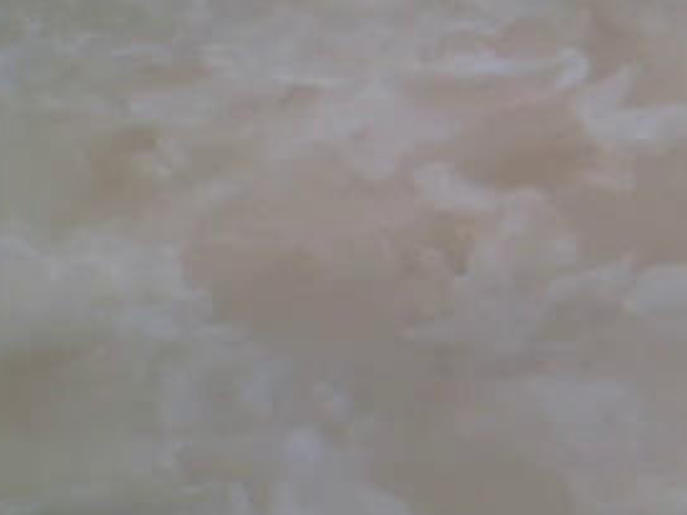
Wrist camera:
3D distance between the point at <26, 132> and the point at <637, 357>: 7.3 in
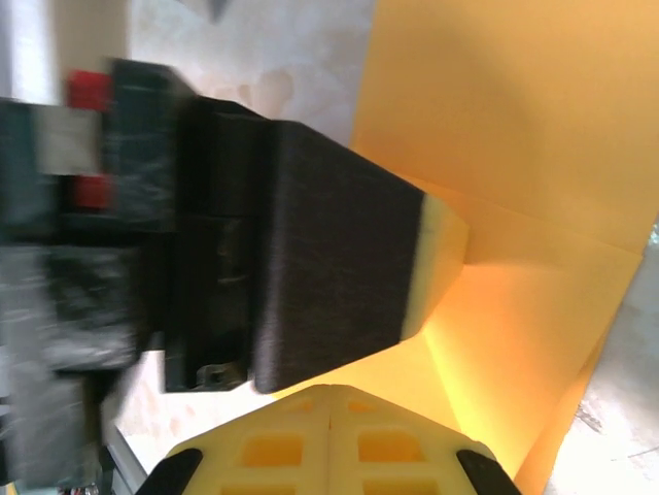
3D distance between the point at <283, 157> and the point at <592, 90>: 3.1 in
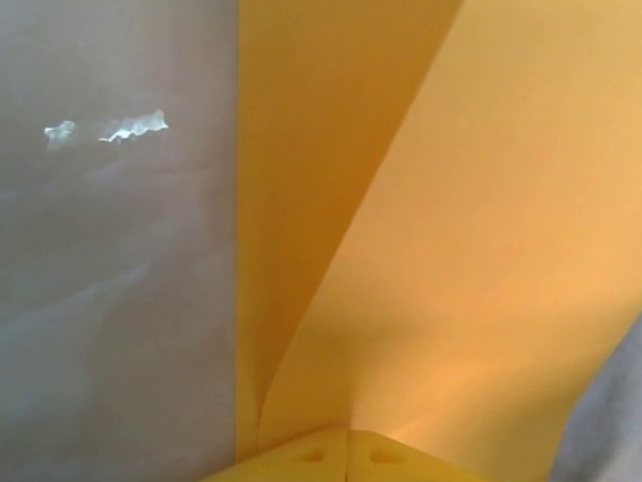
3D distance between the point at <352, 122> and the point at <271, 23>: 0.7 in
